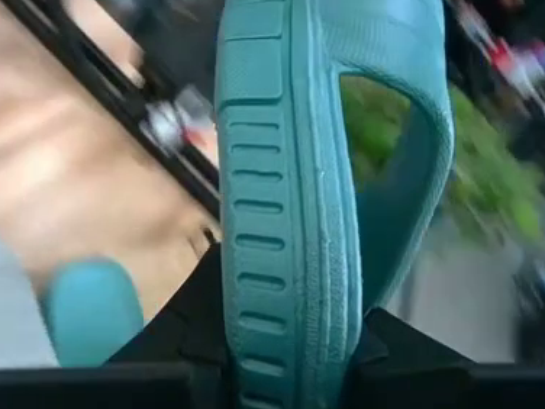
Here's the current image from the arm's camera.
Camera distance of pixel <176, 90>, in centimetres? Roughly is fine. 71 centimetres
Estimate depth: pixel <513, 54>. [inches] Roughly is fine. 170 inches
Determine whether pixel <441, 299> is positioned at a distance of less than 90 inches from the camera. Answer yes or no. No
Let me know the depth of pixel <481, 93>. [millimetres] 4509 millimetres
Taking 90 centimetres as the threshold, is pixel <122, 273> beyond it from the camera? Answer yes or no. No
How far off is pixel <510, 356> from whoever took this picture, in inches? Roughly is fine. 132 inches
